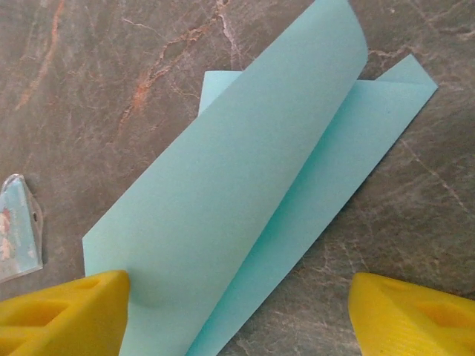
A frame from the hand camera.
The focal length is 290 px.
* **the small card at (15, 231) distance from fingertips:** 11 in.
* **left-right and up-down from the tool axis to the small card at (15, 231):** Left 8 in, down 4 in.
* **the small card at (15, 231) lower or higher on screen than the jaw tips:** Higher.
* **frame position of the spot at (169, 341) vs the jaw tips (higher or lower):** Lower.
